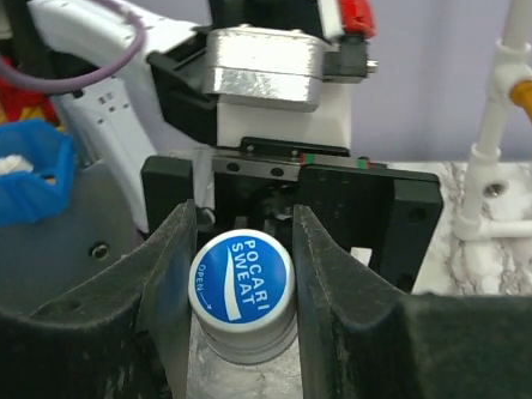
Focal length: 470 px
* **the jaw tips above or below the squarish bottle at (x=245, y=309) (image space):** above
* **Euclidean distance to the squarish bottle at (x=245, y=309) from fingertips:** 1.9 in
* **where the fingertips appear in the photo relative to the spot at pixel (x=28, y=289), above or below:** above
